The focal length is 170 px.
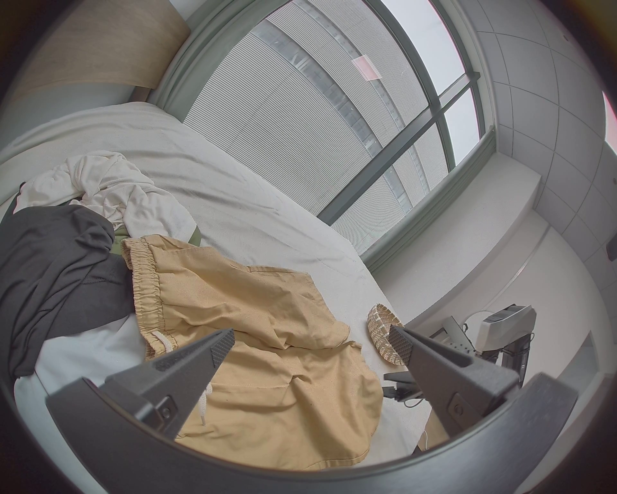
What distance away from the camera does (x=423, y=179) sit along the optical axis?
1.48m

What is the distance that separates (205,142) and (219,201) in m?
0.55

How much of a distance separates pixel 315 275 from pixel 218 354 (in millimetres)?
518

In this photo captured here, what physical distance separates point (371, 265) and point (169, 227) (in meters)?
1.97

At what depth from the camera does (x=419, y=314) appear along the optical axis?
1564 mm

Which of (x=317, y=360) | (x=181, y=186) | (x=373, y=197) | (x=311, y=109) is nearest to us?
(x=317, y=360)

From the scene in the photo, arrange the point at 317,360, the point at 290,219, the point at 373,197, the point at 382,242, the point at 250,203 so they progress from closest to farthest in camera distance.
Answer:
the point at 317,360 < the point at 250,203 < the point at 290,219 < the point at 373,197 < the point at 382,242

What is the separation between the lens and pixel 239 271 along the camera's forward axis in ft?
0.85

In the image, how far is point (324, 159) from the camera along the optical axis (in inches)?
47.64

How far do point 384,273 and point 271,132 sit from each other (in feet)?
6.34

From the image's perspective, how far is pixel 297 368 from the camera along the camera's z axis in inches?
9.73

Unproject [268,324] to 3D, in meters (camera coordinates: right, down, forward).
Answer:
(-0.061, 0.122, 0.243)

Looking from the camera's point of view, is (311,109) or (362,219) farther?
(362,219)

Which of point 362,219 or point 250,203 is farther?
point 362,219

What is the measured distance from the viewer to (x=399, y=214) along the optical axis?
1.68 m

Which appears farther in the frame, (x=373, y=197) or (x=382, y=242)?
(x=382, y=242)

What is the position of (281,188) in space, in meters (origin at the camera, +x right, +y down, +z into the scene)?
(-0.208, -0.459, 1.253)

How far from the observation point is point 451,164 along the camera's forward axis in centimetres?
147.7

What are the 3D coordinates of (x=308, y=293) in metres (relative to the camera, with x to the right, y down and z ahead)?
(0.001, 0.128, 0.457)

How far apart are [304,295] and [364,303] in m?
0.42

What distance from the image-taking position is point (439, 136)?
1.22 m

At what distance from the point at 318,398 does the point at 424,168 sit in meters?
1.99

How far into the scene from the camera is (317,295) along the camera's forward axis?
1.587ft
